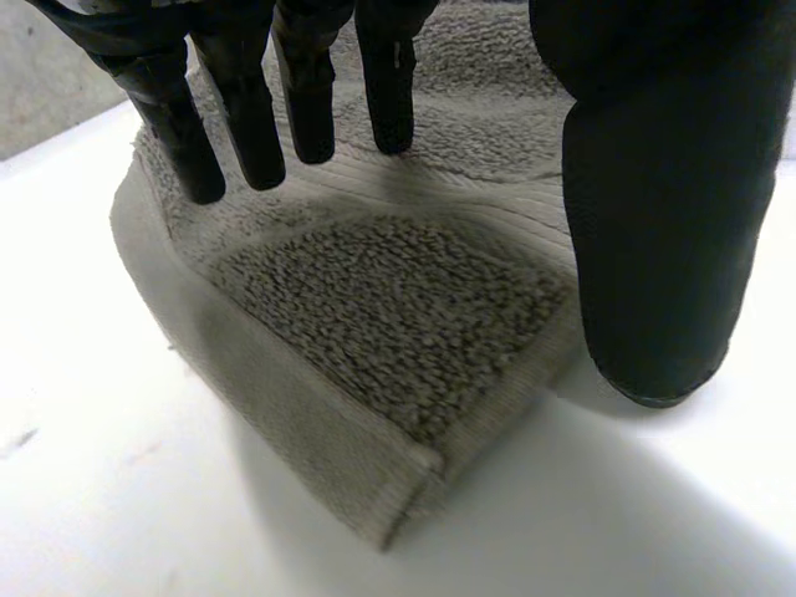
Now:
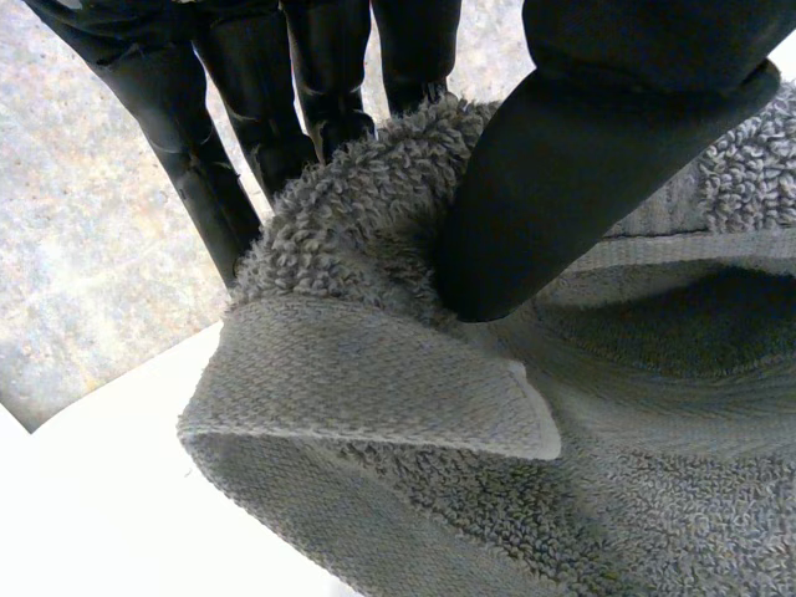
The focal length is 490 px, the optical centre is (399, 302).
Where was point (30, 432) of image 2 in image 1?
out of view
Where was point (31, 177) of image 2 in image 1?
out of view
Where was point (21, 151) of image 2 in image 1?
out of view
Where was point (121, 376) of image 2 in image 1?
out of view
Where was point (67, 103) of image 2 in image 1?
out of view
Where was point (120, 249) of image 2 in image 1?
out of view
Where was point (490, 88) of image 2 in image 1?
out of view
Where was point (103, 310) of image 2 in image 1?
out of view
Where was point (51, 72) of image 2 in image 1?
out of view
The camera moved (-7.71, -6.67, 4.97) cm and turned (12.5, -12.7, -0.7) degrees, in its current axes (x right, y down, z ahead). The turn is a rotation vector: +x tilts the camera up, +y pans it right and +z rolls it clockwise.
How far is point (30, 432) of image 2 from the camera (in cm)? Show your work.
Match in image 1: out of view, so can't triangulate
Depth ≈ 59.2 cm
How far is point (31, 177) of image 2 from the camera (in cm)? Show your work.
Match in image 1: out of view, so can't triangulate
Depth ≈ 53.4 cm
